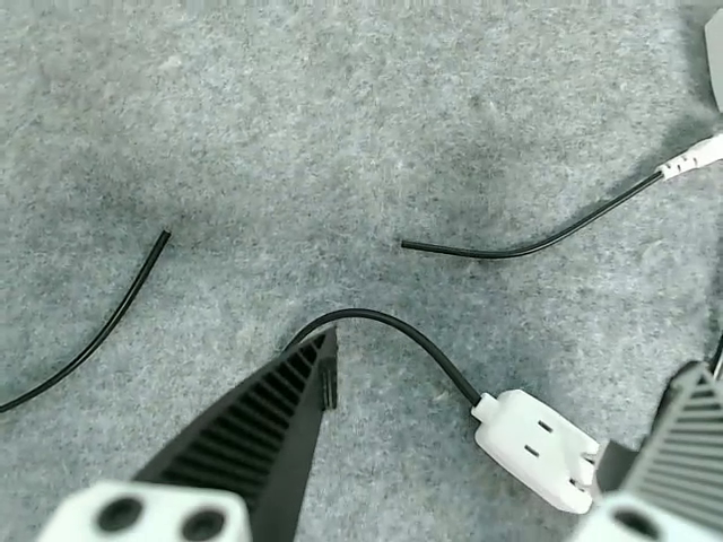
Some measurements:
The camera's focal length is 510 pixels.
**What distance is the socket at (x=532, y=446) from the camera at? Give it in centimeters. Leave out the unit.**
20.9

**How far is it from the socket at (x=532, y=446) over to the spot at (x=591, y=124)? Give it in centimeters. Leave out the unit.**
15.2

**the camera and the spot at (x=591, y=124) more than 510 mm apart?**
No

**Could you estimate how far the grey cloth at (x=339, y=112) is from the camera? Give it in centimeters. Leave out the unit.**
25.4

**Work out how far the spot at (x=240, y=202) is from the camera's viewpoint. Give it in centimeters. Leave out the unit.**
25.0

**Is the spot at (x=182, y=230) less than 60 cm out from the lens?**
Yes

